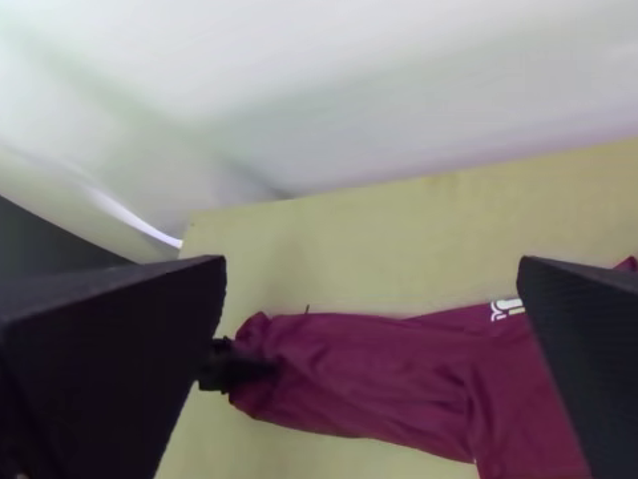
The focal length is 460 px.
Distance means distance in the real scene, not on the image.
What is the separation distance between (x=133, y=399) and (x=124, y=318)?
0.01m

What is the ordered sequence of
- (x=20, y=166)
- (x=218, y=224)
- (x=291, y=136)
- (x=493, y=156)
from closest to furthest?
(x=493, y=156), (x=291, y=136), (x=218, y=224), (x=20, y=166)

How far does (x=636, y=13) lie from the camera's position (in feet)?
1.12

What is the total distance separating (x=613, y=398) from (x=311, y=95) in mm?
601

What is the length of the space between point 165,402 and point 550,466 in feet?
1.36

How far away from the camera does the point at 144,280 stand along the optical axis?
7.5 centimetres

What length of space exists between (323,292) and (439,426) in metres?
0.25

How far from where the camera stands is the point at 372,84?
56.6cm

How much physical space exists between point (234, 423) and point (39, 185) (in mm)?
1007

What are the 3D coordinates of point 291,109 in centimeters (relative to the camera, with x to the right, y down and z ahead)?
(-4.2, -19.0, 65.7)

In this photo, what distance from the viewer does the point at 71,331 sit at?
0.192 ft

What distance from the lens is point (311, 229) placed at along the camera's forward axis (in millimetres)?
691

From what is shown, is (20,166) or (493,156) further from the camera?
(20,166)

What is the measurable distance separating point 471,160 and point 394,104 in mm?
152

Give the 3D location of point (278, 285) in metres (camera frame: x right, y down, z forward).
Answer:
(-0.062, 0.071, 0.699)

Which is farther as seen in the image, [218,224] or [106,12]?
[218,224]

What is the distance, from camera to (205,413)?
71.5 cm

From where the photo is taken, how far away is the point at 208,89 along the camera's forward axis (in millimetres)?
651

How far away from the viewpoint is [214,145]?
809 millimetres

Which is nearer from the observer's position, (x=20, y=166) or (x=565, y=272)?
(x=565, y=272)

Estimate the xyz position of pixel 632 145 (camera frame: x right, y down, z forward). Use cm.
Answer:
(33.2, -8.8, 39.7)

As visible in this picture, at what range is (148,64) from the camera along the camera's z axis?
611mm

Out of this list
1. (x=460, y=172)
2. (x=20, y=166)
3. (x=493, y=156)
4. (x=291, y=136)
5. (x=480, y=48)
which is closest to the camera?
(x=480, y=48)
